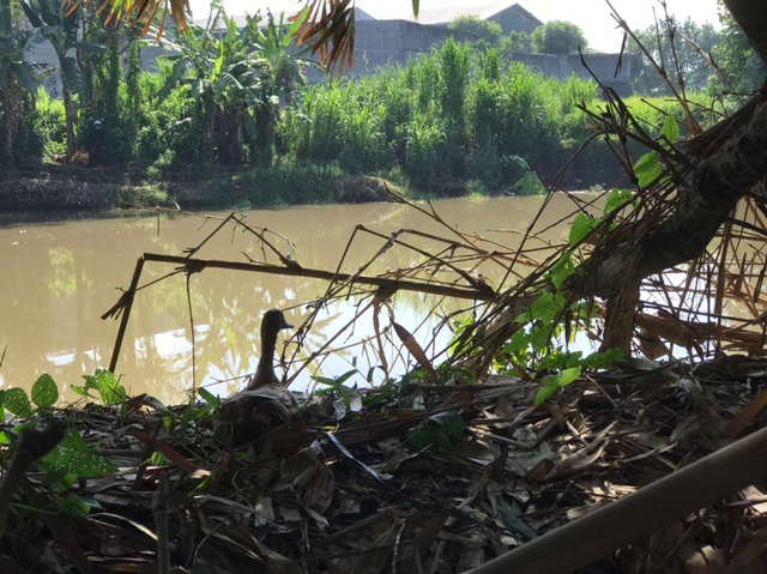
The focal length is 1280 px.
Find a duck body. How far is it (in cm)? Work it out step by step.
Pixel: (259, 393)
Edges: (242, 443), (282, 312)
Apparent span = √((282 - 242)² + (443 - 312)²) = 137 px
True span ≈ 37.2 cm
Distance from the camera = focal length × true span / apparent span = 1280 × 37.2 / 137 = 347.6 cm
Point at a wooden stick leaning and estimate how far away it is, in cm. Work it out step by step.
Pixel: (278, 271)
Edges: (124, 292), (487, 285)
Apparent span = √((487 - 124)² + (292 - 285)²) = 363 px
True span ≈ 102.9 cm
Distance from the camera = focal length × true span / apparent span = 1280 × 102.9 / 363 = 362.8 cm
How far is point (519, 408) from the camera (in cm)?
350.7
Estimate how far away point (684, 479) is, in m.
3.231
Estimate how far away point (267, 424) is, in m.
3.464
